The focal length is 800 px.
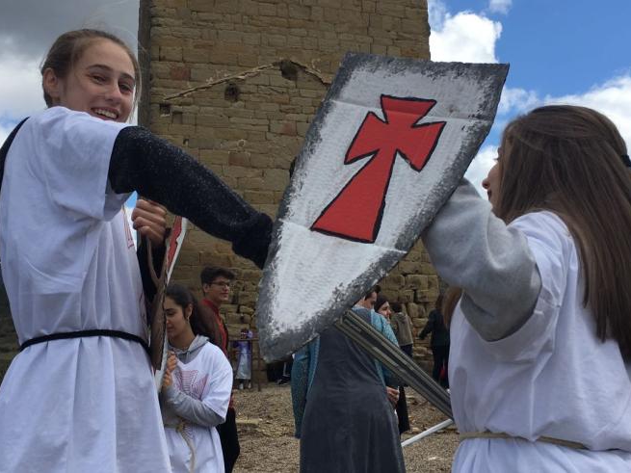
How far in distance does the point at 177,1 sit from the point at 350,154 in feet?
35.5

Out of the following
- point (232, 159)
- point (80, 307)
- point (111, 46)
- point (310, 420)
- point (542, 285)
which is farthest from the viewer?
point (232, 159)

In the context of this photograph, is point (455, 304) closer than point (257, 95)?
Yes

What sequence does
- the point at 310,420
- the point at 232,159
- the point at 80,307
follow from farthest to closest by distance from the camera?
the point at 232,159, the point at 310,420, the point at 80,307

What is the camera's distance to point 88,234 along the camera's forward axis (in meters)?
1.52

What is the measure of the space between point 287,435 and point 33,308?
263 inches

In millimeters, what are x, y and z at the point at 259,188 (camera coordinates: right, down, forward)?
(-803, -693, 11528)

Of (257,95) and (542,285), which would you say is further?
(257,95)

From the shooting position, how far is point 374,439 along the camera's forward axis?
432 cm

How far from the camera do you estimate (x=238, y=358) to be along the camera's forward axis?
10826mm

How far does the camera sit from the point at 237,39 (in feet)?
38.5

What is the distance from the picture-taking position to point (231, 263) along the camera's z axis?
37.4 feet

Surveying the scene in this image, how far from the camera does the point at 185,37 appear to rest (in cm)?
1153

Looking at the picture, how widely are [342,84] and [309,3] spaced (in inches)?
435

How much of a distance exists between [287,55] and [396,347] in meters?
10.6

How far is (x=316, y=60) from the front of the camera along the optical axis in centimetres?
1200

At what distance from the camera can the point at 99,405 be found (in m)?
1.48

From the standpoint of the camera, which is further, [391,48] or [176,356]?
[391,48]

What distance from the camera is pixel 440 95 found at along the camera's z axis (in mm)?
1348

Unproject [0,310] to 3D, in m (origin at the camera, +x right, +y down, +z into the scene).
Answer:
(-7.42, 1.75, 18.92)

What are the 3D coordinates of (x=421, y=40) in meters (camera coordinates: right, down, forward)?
(1.64, -3.02, 12.37)

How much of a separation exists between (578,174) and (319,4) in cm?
1107

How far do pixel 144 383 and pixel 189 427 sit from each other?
1939 mm
